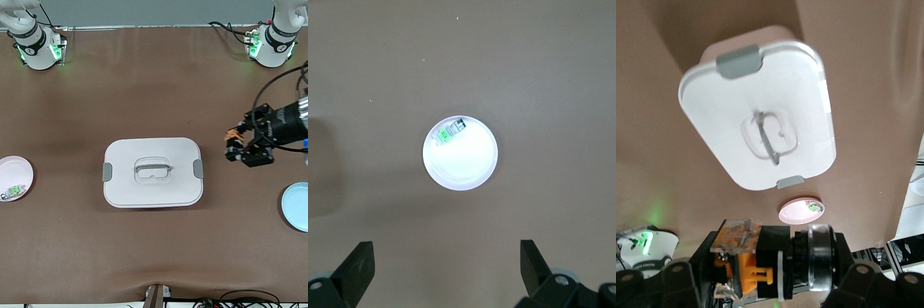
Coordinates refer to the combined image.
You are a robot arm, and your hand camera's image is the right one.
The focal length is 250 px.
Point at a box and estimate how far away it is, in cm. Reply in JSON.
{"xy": [758, 106], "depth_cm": 42.1}
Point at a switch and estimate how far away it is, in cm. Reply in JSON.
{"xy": [767, 139], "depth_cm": 47.8}
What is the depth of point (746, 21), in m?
0.461
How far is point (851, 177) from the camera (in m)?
0.892
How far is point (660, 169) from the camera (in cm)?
71.1
